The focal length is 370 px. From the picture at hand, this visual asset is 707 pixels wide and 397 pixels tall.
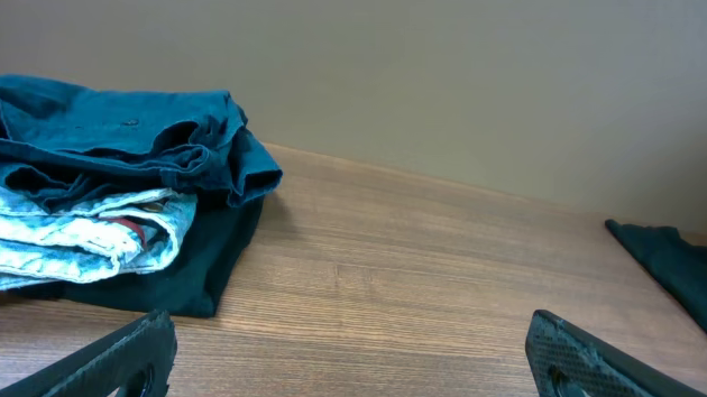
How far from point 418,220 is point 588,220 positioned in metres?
0.417

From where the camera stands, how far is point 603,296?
48.4 centimetres

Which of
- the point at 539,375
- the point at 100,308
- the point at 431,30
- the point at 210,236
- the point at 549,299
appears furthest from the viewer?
the point at 431,30

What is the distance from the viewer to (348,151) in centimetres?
63.1

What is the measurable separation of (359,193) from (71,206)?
0.353m

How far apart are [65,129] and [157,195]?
136 mm

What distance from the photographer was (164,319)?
3.59 inches

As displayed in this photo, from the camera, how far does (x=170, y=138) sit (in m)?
0.290

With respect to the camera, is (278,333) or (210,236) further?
(210,236)

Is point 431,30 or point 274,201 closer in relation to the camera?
point 274,201

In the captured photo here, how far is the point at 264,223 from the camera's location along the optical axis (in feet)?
1.358

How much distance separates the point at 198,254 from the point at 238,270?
0.053m

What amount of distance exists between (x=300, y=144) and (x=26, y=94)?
353 mm

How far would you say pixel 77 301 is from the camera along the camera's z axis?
0.877ft

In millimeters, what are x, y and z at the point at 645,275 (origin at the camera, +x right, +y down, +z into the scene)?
(466, 123, 573)

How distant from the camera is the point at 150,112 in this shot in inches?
15.85

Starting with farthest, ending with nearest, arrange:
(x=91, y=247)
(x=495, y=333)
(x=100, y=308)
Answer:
(x=495, y=333) > (x=100, y=308) > (x=91, y=247)

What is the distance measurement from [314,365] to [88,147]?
238 mm

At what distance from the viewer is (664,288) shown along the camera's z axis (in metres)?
0.554

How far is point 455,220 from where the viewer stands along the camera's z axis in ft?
1.804

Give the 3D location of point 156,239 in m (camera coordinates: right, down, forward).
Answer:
(-0.152, 0.032, 0.280)

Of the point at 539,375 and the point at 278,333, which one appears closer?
the point at 539,375

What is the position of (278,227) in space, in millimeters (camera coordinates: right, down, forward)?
(-85, 33, 416)
